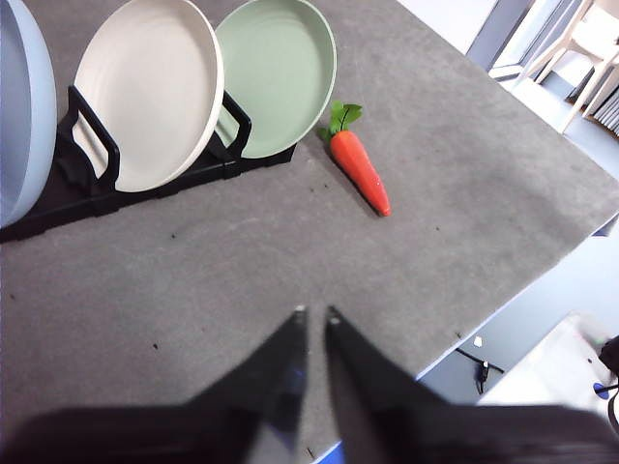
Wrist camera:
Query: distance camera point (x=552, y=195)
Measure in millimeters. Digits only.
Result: 740
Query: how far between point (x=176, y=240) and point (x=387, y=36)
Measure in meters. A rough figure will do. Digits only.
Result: 0.70
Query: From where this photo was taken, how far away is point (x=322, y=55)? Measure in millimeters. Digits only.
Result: 519
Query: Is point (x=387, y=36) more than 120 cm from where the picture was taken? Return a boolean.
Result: False
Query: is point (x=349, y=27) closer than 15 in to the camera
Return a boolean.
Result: False
